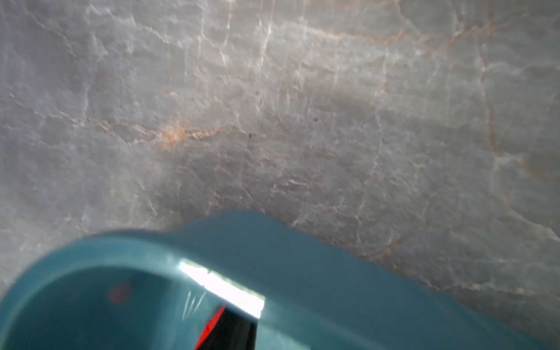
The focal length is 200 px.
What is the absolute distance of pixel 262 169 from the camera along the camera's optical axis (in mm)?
101

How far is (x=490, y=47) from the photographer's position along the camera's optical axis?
0.08 metres

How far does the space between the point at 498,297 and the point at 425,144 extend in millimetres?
72

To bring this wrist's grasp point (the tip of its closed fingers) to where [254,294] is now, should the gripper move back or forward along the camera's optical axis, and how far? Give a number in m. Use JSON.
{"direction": "back", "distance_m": 0.023}

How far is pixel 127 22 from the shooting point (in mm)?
108

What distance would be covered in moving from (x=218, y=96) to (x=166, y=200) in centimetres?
6.2

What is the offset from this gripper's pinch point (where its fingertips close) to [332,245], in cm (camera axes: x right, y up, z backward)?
(2.5, 1.6, -0.3)

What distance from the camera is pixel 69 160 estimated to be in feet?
0.40

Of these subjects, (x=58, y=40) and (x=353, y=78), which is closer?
(x=353, y=78)

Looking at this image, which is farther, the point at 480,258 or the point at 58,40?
the point at 58,40

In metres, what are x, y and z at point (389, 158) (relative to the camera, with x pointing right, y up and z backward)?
(0.050, 0.006, -0.091)

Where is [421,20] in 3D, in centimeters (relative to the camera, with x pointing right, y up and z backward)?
(6.1, 6.0, -8.4)

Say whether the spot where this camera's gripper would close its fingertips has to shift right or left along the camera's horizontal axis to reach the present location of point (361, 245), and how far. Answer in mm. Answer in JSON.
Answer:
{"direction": "right", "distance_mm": 39}

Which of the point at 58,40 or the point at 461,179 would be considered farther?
the point at 58,40

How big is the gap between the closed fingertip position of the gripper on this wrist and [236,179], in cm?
5.3

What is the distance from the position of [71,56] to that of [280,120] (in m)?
0.13

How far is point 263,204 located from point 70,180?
0.414 ft

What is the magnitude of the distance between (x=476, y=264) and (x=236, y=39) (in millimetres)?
149

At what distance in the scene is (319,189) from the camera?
0.10m

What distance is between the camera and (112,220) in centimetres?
12.0

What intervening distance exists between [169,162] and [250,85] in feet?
0.20

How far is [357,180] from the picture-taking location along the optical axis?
9.4cm

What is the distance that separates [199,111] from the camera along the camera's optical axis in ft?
0.34

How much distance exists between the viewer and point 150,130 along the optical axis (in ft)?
0.36

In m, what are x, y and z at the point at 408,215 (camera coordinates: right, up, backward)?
(0.059, -0.019, -0.091)
